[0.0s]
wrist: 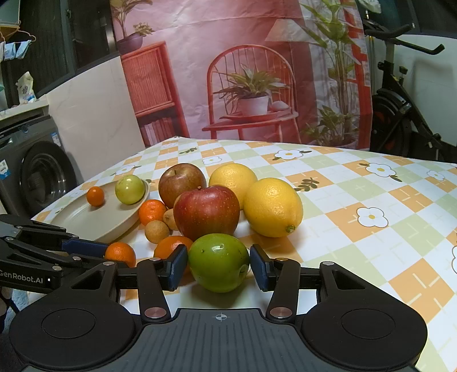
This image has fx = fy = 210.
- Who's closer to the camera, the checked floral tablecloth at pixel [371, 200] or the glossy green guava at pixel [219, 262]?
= glossy green guava
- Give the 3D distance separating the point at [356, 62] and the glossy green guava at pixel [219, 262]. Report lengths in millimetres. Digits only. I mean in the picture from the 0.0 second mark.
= 1234
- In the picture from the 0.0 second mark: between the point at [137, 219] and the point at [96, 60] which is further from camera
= point at [96, 60]
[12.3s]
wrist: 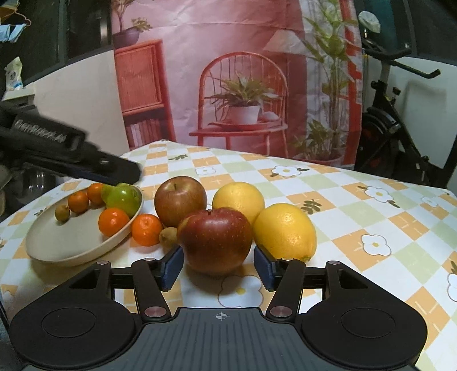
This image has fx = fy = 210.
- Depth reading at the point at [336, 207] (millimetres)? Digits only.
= 267
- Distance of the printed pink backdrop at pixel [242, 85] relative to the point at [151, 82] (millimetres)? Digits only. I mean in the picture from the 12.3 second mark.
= 385
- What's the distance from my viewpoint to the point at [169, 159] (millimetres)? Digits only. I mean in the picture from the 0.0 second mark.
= 498
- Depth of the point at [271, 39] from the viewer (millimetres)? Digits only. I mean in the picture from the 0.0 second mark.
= 726
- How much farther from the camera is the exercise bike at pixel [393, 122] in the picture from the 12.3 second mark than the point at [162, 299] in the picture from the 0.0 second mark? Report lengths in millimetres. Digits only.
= 744
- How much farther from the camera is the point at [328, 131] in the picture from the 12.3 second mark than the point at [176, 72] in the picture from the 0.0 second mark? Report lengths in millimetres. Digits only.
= 212
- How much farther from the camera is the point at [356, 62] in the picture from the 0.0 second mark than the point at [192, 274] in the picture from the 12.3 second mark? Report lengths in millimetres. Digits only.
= 579
